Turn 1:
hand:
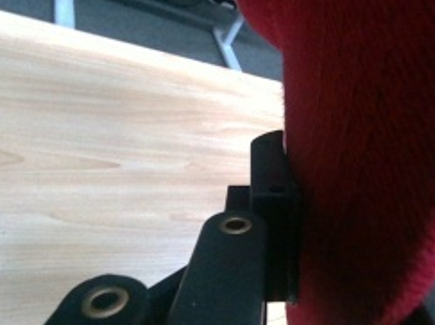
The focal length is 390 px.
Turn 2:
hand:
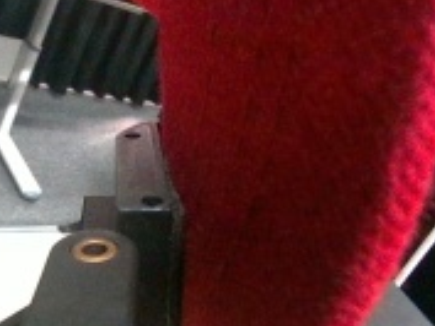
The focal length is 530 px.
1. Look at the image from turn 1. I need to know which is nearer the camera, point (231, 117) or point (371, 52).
point (371, 52)
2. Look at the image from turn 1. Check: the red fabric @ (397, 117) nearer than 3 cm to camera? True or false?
false
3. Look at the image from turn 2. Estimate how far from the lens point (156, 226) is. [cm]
8 cm
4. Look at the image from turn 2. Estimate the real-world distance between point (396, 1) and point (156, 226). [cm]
5 cm
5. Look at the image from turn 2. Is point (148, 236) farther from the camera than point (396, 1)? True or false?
true
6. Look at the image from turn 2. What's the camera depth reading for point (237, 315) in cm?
7 cm
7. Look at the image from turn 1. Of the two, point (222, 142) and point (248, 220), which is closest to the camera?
point (248, 220)
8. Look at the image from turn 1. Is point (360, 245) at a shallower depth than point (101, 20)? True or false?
true
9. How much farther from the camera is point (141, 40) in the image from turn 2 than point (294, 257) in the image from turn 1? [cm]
230 cm
